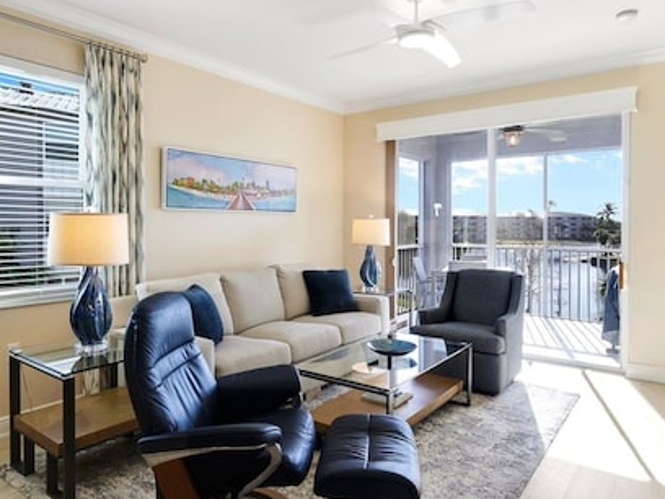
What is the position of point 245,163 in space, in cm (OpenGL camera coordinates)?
(-84, 83, -445)

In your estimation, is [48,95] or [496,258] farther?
[496,258]

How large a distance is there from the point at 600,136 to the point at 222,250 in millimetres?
3751

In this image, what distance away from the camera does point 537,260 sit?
207 inches

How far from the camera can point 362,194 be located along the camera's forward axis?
5.63m

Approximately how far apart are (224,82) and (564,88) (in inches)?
125

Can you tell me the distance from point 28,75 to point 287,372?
102 inches

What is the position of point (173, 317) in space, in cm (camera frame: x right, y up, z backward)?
(-72, -30, -211)

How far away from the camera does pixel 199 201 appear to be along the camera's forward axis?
13.3 feet

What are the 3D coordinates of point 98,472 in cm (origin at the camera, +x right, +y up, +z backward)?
(-126, -119, -253)

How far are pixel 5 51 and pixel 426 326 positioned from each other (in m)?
3.58

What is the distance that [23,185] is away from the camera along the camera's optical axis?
9.95 feet

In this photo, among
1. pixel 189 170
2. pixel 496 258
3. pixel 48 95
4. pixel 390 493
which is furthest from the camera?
pixel 496 258

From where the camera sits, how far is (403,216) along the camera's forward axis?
5.72 m

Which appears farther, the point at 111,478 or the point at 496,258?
the point at 496,258

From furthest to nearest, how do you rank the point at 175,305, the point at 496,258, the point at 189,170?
the point at 496,258 → the point at 189,170 → the point at 175,305

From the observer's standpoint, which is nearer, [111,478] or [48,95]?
[111,478]

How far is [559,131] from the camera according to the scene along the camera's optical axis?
4.64 metres

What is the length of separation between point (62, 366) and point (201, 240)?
6.09 ft

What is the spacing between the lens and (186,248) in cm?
400

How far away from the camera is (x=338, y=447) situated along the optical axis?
1.93 m

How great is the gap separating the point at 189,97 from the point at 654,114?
156 inches

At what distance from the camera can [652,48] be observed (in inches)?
151
